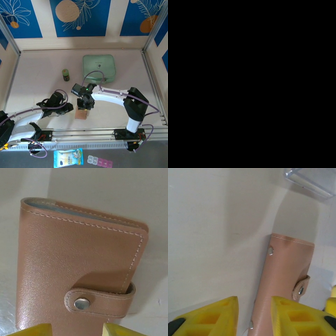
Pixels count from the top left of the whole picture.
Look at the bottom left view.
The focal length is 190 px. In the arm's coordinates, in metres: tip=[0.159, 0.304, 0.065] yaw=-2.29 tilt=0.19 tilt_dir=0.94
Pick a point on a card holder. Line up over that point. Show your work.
Card holder: pixel (80, 276)
Where the gripper would land: (85, 299)
Offset right in the image ≈ -0.004 m
Offset up in the image ≈ 0.015 m
Image right, in the arm's axes = (cos(yaw), sin(yaw)) = (cos(-2.29), sin(-2.29)) = (-0.659, -0.752)
Image up, in the arm's axes = (-sin(yaw), cos(yaw)) = (0.752, -0.659)
Move = offset right · image right + offset up · image up = -0.004 · (-0.659, -0.752) + 0.015 · (0.752, -0.659) = (0.014, -0.007) m
New position = tip + move = (0.159, 0.304) + (0.014, -0.007) = (0.173, 0.297) m
Length of the move = √(0.014² + (-0.007)²) = 0.016 m
Already lined up (within 0.02 m)? 0.016 < 0.02, so yes
